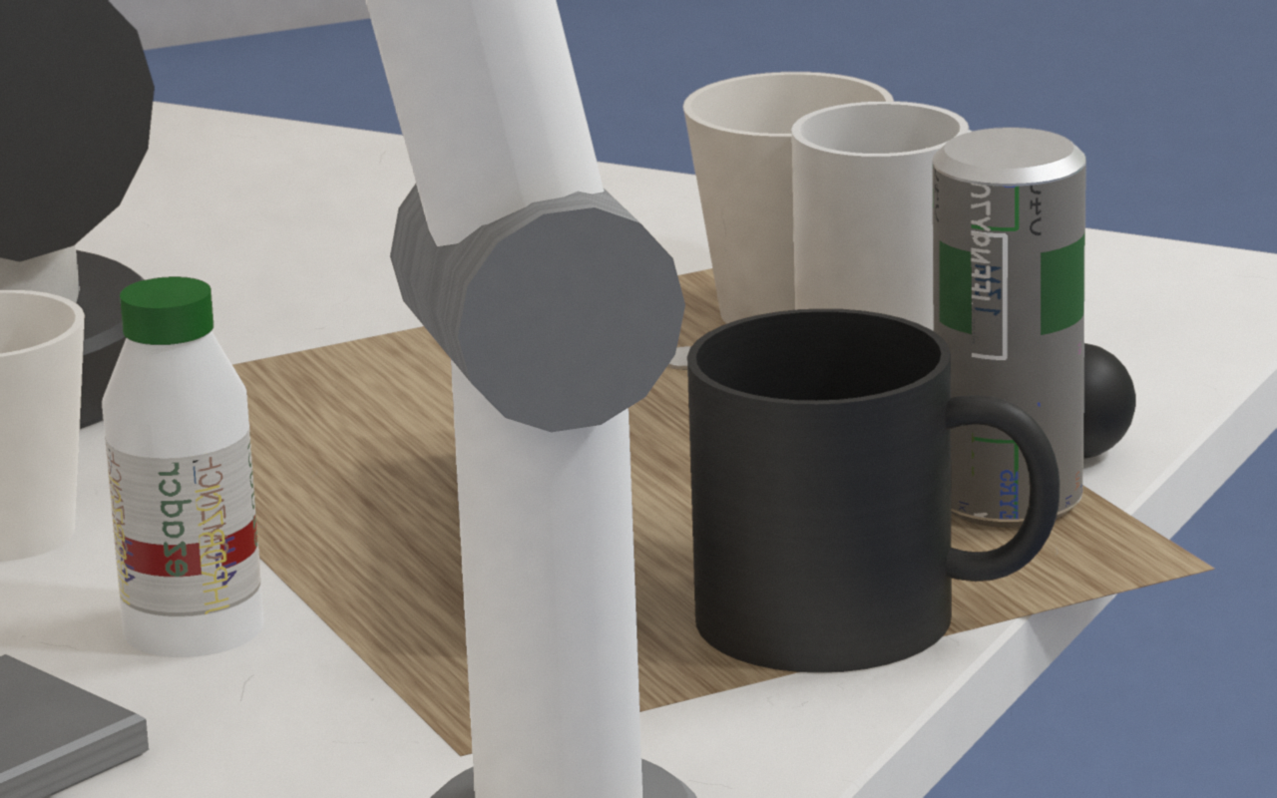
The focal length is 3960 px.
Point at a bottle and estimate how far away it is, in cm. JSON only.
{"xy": [181, 478], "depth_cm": 130.2}
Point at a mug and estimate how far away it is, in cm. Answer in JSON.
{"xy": [837, 489], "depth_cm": 127.4}
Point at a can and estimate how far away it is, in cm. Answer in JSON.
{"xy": [1012, 307], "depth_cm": 136.6}
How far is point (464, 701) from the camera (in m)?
1.29
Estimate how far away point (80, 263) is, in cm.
158.9
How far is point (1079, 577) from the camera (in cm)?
136.1
